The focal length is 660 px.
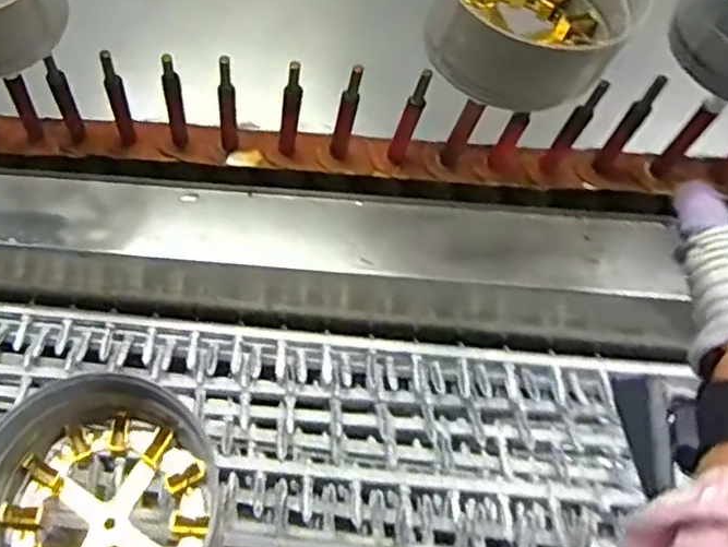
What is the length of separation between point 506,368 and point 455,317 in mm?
70

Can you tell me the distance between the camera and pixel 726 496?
0.393 m

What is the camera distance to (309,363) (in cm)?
71.8

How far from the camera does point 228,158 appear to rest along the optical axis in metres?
0.633

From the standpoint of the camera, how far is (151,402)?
41.7 cm

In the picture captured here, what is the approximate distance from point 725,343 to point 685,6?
0.834 ft

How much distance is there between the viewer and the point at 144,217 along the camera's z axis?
0.631 metres

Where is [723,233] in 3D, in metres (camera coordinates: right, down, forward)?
(0.219, -0.031, 0.479)

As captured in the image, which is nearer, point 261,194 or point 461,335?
point 261,194

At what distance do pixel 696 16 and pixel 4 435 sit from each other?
55.7 cm

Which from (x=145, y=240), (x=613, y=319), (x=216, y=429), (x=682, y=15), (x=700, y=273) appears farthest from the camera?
(x=613, y=319)

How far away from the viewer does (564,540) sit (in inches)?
28.18

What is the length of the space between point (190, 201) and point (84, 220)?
0.111 m

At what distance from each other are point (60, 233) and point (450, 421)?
0.444 m

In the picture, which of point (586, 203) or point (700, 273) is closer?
point (700, 273)

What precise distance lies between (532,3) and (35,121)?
1.547ft

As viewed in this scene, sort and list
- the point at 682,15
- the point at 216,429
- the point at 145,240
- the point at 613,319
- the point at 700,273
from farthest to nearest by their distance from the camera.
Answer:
the point at 613,319, the point at 216,429, the point at 145,240, the point at 682,15, the point at 700,273

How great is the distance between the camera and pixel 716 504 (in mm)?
392

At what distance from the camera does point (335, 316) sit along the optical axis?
732 mm

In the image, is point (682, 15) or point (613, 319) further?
point (613, 319)

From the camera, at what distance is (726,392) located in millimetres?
436

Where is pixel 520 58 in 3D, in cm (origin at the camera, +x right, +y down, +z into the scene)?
(10.7, -15.6, 48.8)

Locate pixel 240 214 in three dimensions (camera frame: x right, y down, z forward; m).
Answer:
(-0.124, -0.059, 0.638)
